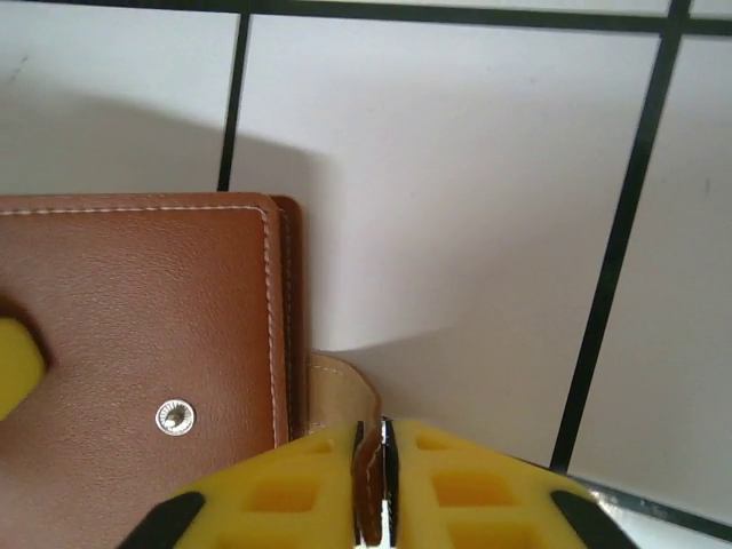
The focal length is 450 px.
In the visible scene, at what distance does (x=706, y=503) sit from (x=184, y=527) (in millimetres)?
105

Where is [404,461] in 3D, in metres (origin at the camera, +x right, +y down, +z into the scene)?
(0.006, 0.029, 0.072)

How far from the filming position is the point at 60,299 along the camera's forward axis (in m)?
0.103

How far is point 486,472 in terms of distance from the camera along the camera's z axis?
2.74 inches

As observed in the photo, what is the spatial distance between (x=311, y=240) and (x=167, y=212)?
3.6 centimetres

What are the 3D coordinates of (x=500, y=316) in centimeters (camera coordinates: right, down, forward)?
(3.2, 0.9, 10.6)

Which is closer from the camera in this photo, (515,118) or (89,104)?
(515,118)

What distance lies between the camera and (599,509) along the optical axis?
0.191 ft

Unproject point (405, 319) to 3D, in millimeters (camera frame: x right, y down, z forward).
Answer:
(10, 10, 113)

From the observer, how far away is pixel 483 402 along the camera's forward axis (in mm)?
109

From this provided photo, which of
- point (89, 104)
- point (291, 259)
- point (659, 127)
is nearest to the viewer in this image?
point (659, 127)

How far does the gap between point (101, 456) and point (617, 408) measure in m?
0.122

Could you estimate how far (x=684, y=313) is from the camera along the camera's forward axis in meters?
0.094

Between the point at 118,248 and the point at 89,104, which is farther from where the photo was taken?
the point at 89,104

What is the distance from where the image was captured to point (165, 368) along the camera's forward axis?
0.107m

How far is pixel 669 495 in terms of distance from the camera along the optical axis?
3.87 inches

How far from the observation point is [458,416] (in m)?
0.111

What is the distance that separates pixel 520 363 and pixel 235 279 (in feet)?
0.228

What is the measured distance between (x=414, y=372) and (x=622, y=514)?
0.185ft

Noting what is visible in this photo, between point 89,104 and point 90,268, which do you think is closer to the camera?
point 90,268

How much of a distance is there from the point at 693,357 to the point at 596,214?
0.119 ft

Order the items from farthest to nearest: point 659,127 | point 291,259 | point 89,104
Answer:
point 89,104, point 291,259, point 659,127

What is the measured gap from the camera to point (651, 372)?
0.097m
